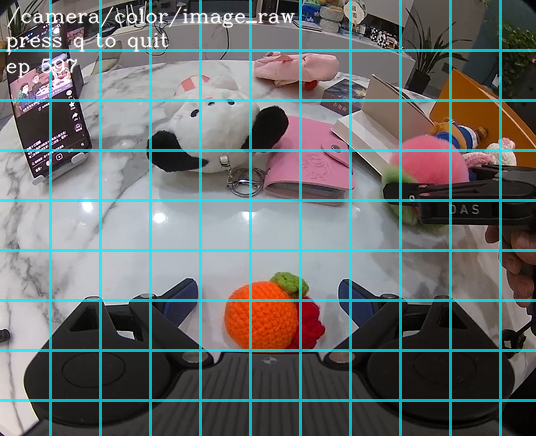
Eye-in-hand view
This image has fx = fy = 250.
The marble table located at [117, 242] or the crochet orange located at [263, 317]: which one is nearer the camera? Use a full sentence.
The nearer to the camera, of the marble table located at [117, 242] and the crochet orange located at [263, 317], is the crochet orange.
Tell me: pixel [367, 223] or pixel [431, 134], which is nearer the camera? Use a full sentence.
Weighing pixel [367, 223] against pixel [431, 134] for camera distance, the nearer is pixel [367, 223].
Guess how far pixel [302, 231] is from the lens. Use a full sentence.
The distance between the lens and pixel [302, 231] is 19.6 centimeters.
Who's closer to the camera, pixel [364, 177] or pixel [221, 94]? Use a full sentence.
Depth-wise, of pixel [364, 177] and pixel [221, 94], the nearer is pixel [221, 94].
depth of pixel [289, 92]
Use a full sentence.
As far as I can tell, pixel [289, 92] is 33.0 centimeters from the camera.
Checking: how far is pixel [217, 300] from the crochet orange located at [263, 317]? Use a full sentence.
Measured point to point, pixel [217, 300] and the crochet orange located at [263, 317] are 5.2 centimeters apart.
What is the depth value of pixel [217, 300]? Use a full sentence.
From the lens, pixel [217, 300] is about 15.7 centimeters away.
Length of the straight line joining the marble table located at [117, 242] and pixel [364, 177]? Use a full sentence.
Measured point to point, the marble table located at [117, 242] and pixel [364, 177] are 23.6 centimeters apart.
